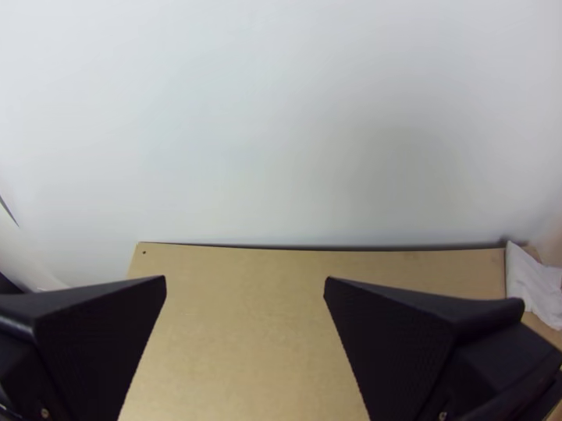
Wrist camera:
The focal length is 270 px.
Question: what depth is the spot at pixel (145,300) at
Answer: Roughly 8.2 centimetres.

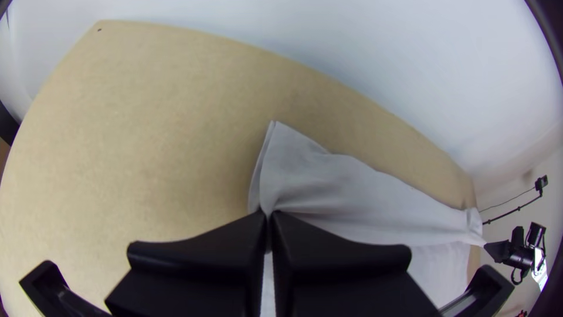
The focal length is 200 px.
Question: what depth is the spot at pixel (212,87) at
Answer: Roughly 18.5 centimetres.

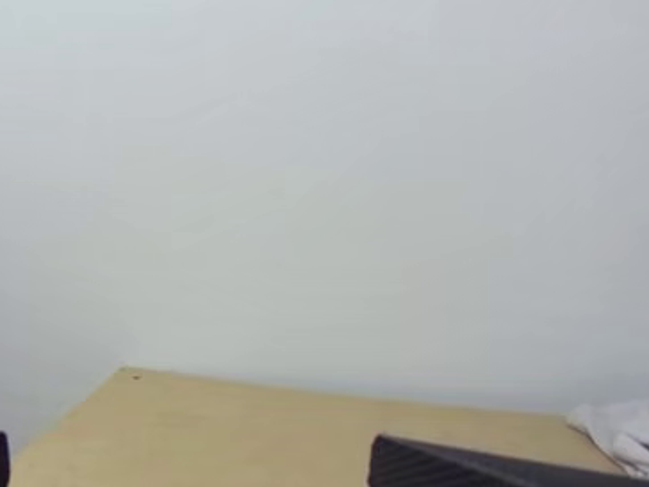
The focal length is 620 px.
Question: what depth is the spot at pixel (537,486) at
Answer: Roughly 6.7 centimetres.

